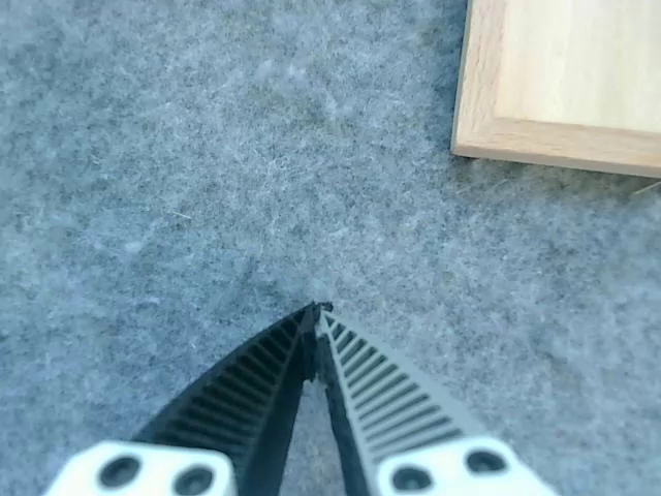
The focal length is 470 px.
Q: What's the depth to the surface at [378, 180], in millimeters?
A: about 140 mm
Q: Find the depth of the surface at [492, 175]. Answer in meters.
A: about 0.137 m
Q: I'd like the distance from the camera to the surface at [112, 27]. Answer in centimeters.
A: about 15.3 cm
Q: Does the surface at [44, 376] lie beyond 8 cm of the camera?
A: yes
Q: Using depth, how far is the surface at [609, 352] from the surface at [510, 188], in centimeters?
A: about 5.3 cm
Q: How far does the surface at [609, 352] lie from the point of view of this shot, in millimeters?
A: about 130 mm
